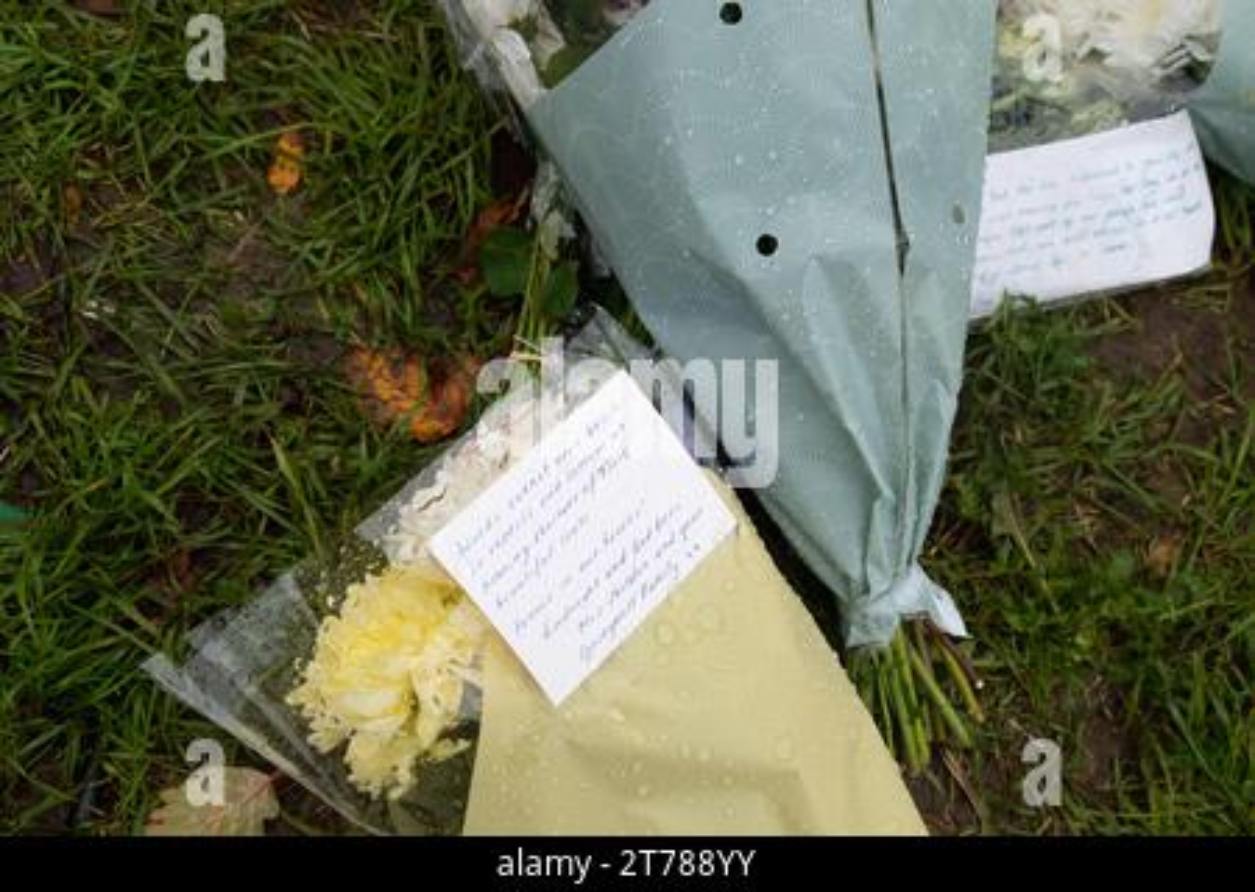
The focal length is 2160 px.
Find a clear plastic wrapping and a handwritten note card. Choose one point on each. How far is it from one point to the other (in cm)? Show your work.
Clear plastic wrapping: at (324, 589), depth ≈ 101.8 cm
Handwritten note card: at (584, 536), depth ≈ 103.8 cm
Offset across the image ≈ 12.4 cm
Depth offset = 103.8 - 101.8 = 2.0 cm
Straight-line distance = √(offset across the image² + depth offset²) = √(12.4² + 2.0²) = 12.6 cm
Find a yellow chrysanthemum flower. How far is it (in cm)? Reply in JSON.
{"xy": [391, 675], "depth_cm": 98.5}
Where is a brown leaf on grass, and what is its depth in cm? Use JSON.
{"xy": [414, 391], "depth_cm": 120.8}
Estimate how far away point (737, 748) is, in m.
1.002
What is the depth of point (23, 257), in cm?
120.5
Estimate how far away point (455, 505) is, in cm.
101.8
